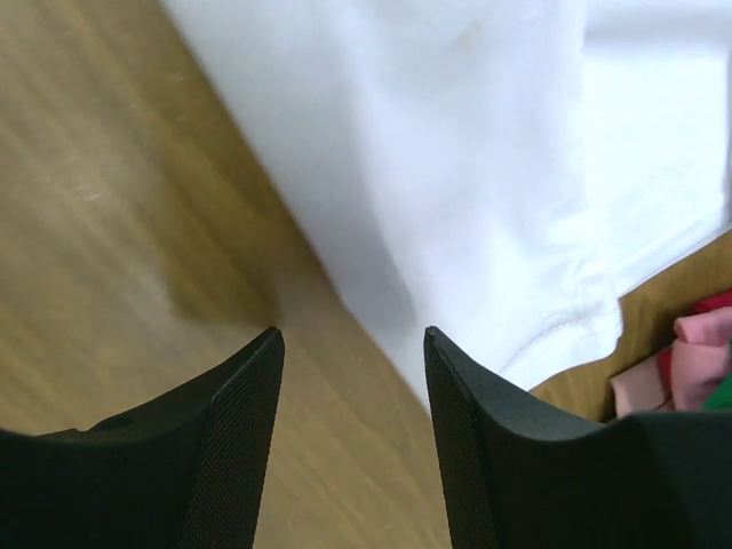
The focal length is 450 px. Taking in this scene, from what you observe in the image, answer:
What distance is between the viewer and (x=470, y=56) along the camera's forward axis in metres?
0.128

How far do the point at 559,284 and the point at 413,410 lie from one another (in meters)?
0.083

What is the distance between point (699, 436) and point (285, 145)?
11.6 centimetres

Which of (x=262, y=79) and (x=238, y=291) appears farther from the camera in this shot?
(x=238, y=291)

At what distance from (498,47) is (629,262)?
117mm

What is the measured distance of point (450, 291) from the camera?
16.8cm

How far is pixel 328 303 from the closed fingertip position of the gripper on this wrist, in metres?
0.017

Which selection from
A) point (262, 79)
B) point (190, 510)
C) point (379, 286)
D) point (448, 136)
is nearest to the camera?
point (190, 510)

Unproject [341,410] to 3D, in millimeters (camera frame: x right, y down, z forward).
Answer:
(-12, 55, 187)

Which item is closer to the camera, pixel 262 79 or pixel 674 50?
pixel 262 79

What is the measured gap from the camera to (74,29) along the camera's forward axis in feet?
0.335

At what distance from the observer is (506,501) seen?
0.062 metres

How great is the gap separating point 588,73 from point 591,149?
27 mm

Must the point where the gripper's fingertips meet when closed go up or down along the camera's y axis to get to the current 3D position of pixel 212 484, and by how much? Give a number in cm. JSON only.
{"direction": "down", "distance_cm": 1.9}

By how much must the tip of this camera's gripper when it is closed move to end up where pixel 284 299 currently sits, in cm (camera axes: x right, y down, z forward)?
(-2.3, -1.2, 0.4)

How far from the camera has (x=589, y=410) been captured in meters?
0.243

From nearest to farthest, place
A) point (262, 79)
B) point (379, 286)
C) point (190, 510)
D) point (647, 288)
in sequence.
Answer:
point (190, 510), point (262, 79), point (379, 286), point (647, 288)

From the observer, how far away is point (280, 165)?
13.0 cm

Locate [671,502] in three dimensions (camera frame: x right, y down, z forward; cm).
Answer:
(2.3, 1.7, 3.3)

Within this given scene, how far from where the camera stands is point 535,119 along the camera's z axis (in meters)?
0.146

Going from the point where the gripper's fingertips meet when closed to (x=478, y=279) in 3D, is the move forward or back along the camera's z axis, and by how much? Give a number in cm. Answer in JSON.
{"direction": "forward", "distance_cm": 2.0}

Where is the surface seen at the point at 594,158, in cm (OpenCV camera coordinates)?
(8.2, -4.3, 16.3)

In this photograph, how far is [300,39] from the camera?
11.3cm

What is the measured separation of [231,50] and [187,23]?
0.011 m

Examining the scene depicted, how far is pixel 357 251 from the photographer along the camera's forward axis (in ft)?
0.495

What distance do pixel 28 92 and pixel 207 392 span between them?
0.084 m

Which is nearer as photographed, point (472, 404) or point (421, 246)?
point (472, 404)
